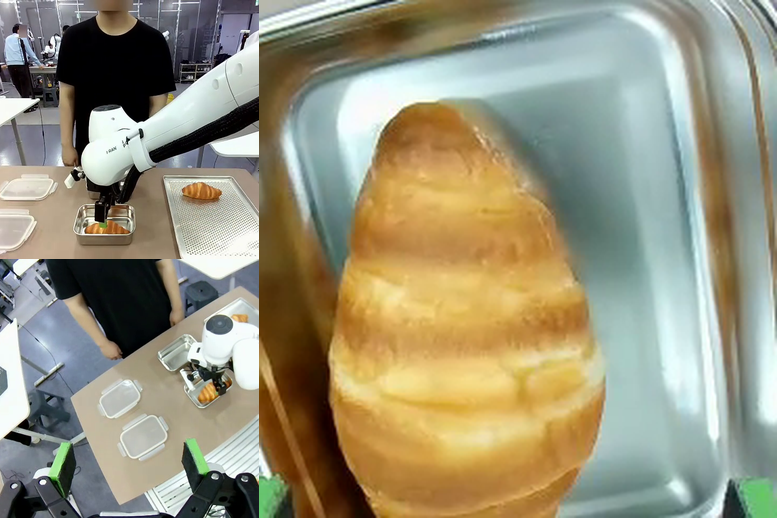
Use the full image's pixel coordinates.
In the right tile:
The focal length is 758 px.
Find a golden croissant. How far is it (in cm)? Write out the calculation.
Position in the image: (464, 468)
Edges: (329, 389), (589, 321)
Apparent size = sqrt((589 - 329)**2 + (389 - 321)**2) = 269 px
Physical size ~ 6.5 cm
Distance = focal length * physical size / apparent size = 758 * 6.5 / 269 = 18.3 cm
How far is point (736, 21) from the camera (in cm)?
14.1
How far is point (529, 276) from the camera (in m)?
0.170
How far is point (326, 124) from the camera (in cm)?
18.7
